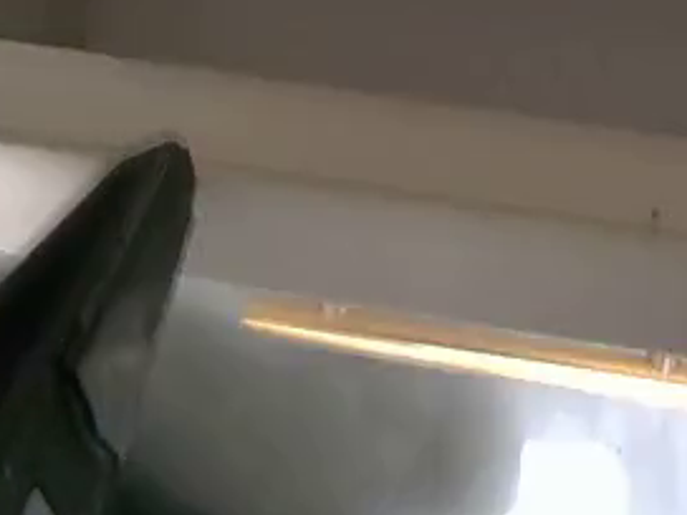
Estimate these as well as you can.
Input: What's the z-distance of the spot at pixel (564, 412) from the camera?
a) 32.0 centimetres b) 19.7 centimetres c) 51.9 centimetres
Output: a
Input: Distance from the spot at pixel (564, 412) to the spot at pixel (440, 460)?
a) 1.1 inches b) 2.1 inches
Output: b
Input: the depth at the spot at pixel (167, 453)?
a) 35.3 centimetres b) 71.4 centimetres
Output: a
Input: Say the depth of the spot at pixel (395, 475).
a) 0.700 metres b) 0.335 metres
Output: b
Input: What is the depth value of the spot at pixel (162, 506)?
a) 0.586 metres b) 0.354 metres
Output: b
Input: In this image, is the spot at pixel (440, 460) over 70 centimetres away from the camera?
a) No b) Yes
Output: a
